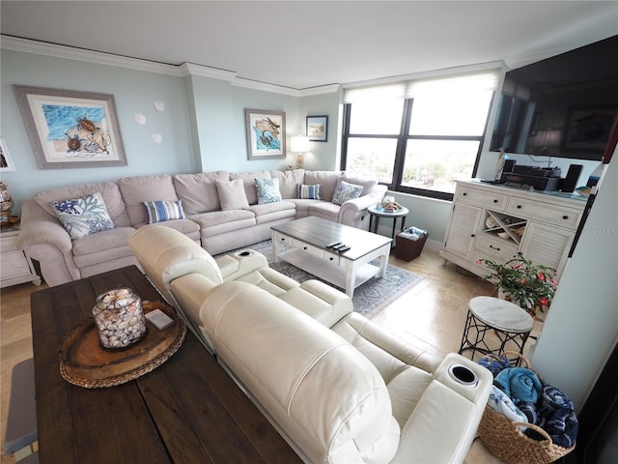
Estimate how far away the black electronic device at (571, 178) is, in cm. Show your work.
Edge pixels: (576, 164), (565, 192)
Real size ≈ 25.4 cm
Size in pixels = √((576 - 565)² + (192 - 164)²) = 30 px
Focal length ≈ 260 px
Distance = focal length · real size / size in pixels = 260 · 25.4 / 30 = 220.1 cm
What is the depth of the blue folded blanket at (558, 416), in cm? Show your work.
Edge pixels: (558, 388), (558, 445)
Real size ≈ 24.9 cm
Size in pixels = 445 - 388 = 57 px
Distance = focal length · real size / size in pixels = 260 · 24.9 / 57 = 113.6 cm
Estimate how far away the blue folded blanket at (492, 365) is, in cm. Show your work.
Edge pixels: (477, 361), (511, 365)
Real size ≈ 18.7 cm
Size in pixels = √((511 - 477)² + (365 - 361)²) = 34 px
Distance = focal length · real size / size in pixels = 260 · 18.7 / 34 = 143.0 cm
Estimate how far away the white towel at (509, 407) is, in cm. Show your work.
Edge pixels: (490, 390), (528, 423)
Real size ≈ 22.7 cm
Size in pixels = √((528 - 490)² + (423 - 390)²) = 50 px
Distance = focal length · real size / size in pixels = 260 · 22.7 / 50 = 118.0 cm
